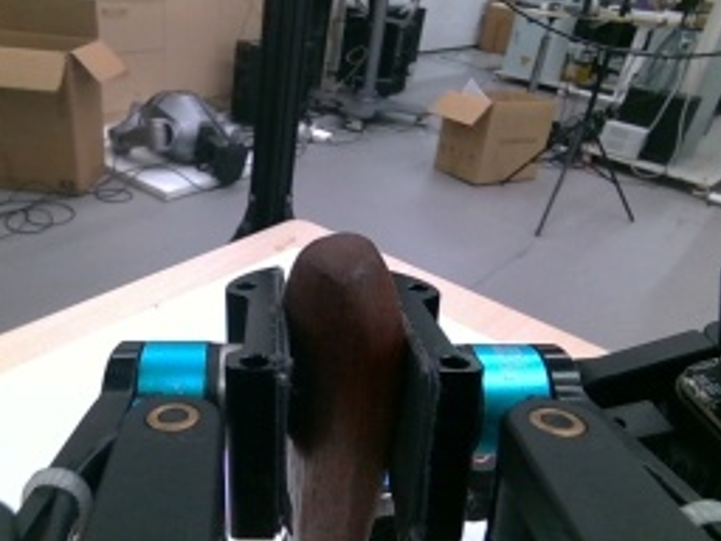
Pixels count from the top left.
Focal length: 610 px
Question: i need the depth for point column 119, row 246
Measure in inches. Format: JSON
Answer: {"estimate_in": 75.0}

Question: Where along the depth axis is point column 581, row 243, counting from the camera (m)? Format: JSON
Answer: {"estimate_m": 2.487}

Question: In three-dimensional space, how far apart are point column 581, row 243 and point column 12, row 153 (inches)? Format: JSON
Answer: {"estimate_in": 85.2}

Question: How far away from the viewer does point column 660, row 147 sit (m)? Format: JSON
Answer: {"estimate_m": 3.389}

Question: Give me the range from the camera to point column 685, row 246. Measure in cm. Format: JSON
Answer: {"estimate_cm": 262.3}

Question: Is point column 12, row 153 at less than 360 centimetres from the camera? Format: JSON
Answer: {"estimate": true}

